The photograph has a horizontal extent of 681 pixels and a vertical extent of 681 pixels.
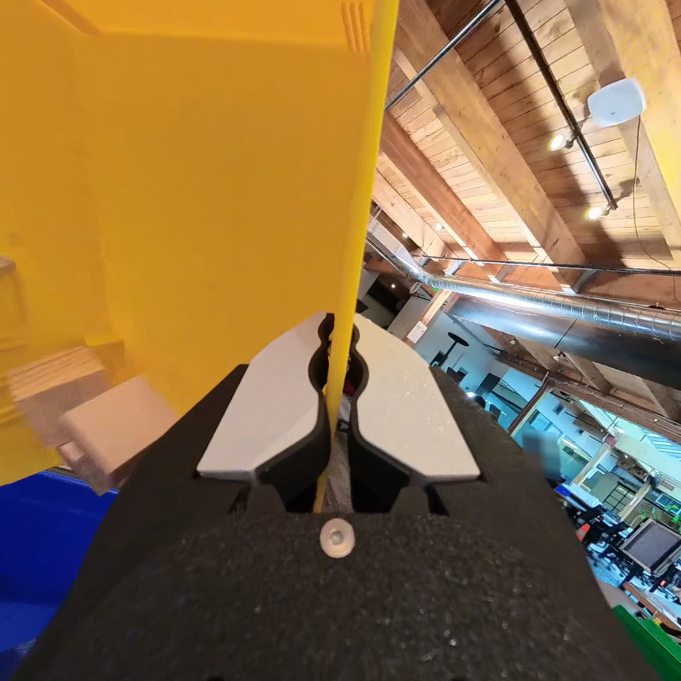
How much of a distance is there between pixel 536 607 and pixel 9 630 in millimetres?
393

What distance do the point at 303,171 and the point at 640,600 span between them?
8.319ft

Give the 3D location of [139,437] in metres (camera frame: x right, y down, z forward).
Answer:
(-0.108, 0.052, 0.153)

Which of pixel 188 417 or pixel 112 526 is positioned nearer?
pixel 112 526

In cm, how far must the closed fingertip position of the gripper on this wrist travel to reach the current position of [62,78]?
20.7

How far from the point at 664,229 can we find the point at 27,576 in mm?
3634

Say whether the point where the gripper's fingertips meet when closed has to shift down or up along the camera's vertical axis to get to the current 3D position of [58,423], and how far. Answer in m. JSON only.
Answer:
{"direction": "down", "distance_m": 0.059}

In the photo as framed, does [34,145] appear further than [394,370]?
Yes

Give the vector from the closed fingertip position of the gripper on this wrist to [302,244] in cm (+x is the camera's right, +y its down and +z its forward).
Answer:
(-2.1, -4.6, 2.5)

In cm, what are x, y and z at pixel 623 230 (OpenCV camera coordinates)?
(290.9, -113.3, 293.8)

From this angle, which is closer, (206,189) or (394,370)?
(394,370)

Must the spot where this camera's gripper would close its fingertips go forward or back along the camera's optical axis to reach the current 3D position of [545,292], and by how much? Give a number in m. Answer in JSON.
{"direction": "forward", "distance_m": 3.588}

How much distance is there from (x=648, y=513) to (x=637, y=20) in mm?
6973

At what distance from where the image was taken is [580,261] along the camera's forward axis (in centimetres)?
363.0

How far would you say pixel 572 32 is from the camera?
1895 mm

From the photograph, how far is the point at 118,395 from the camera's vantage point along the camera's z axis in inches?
6.14

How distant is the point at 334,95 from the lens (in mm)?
140

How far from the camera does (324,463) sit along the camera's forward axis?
0.253ft

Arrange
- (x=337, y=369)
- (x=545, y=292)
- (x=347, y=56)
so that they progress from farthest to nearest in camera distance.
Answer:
(x=545, y=292)
(x=347, y=56)
(x=337, y=369)

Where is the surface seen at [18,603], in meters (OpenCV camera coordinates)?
(-0.272, 0.222, 0.242)

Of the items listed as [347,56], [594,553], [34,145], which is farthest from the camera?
[594,553]

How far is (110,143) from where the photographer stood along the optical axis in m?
0.172

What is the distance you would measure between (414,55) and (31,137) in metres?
3.264

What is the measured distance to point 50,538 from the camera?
0.835ft

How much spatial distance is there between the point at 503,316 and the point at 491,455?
5.468 metres

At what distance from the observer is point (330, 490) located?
6.557ft

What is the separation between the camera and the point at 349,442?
0.259ft
